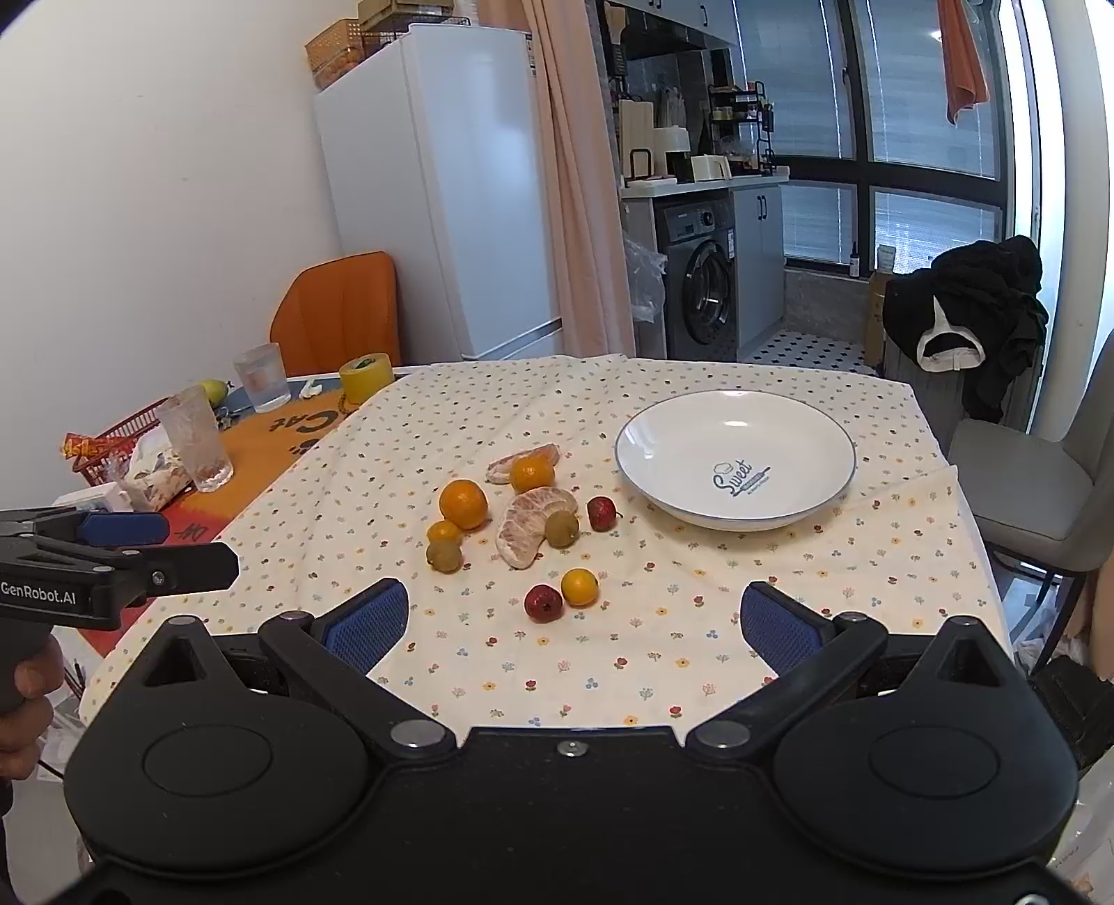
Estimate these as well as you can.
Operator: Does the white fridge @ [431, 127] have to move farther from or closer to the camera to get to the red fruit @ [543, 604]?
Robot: closer
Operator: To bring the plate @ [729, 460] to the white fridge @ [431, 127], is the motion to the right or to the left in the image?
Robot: left
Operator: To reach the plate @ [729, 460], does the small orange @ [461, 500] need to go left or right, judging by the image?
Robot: right
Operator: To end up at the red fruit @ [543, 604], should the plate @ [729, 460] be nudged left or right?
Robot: left
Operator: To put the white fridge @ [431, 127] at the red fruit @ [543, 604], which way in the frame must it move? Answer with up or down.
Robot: down
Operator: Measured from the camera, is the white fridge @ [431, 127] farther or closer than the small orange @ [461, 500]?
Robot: farther
